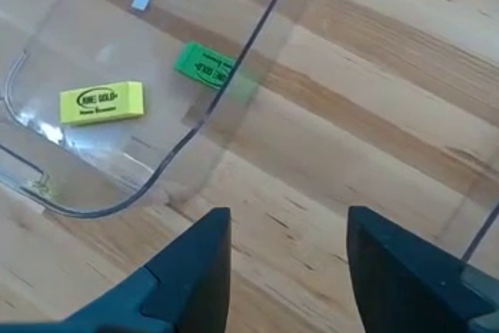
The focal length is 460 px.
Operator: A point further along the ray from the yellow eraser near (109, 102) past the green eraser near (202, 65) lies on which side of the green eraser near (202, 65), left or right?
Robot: right
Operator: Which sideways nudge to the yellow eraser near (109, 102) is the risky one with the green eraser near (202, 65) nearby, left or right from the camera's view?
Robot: right
